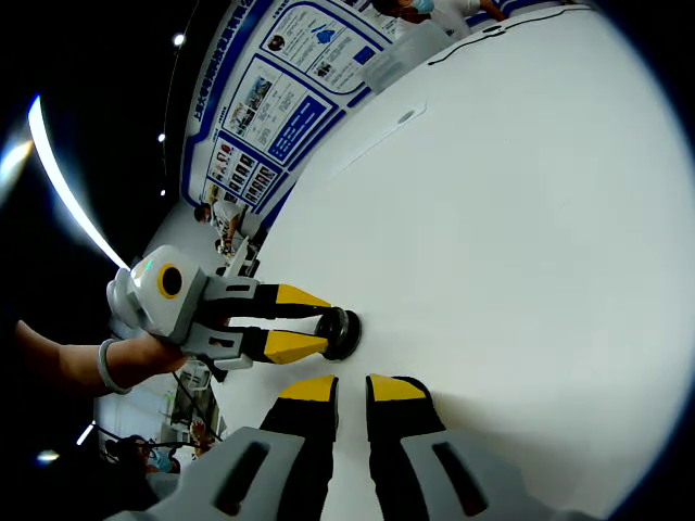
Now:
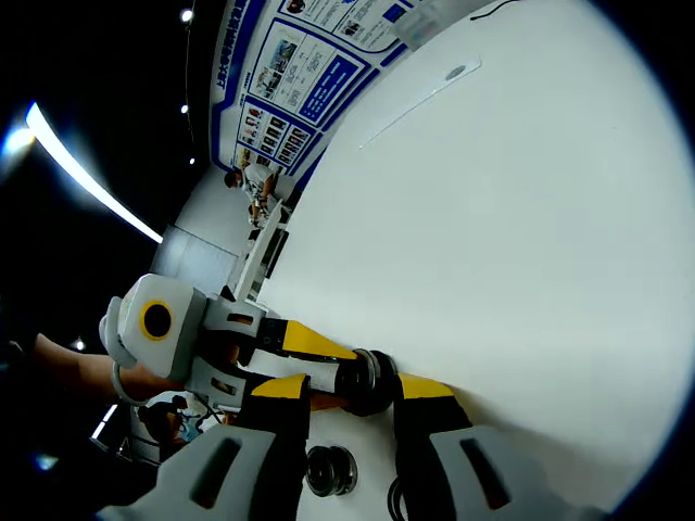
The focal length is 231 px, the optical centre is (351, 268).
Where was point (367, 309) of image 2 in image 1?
[333, 292]
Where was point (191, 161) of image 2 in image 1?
[162, 192]
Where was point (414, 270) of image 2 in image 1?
[366, 258]
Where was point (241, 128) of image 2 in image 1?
[212, 163]
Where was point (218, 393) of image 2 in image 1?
[216, 349]
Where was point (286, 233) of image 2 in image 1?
[257, 262]
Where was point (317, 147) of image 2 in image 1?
[283, 185]
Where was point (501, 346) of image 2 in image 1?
[423, 281]
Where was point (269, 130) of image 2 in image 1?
[238, 168]
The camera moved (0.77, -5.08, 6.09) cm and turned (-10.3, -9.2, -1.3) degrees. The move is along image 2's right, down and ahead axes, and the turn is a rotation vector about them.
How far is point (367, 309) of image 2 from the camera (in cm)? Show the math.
In image 1: (333, 292)
Lens distortion: small
Without the rotation = (333, 292) rotated by (10.3, 9.2, 1.3) degrees = (370, 250)
Shift in y = 250 - 309 = -59 px
Pixels from centre = 250 - 268 = -18 px
Depth = (focal length * move down - pixels from centre * move ahead) / shift = (231 * (-5.08) - (-18) * 6.09) / (-59) = (-1173.48 - (-109.62)) / (-59) = -1063.86 / (-59) = 18.0 cm
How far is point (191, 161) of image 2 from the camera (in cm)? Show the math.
In image 1: (162, 192)
Lens distortion: too large to triangulate
Depth: about 296.3 cm
